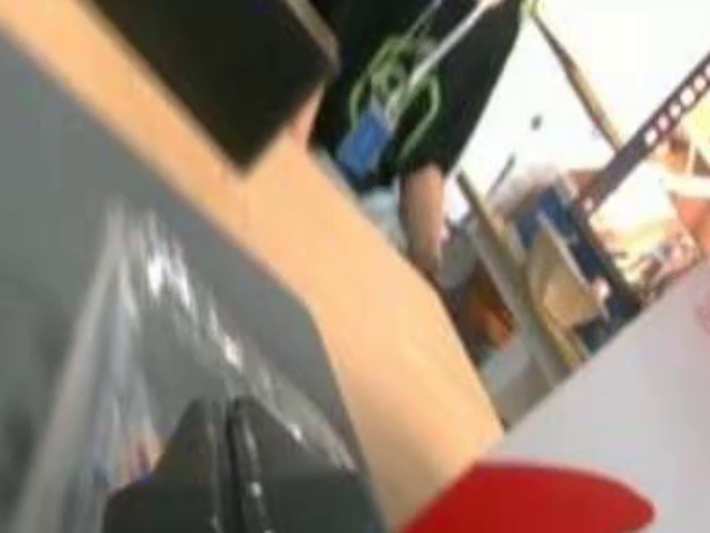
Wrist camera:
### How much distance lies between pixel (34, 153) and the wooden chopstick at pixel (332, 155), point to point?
can't see any wooden chopstick

### What's the camera depth reading for pixel (628, 473)?
35.1 centimeters

### Find the depth of the container at pixel (107, 344).
28.8 centimeters

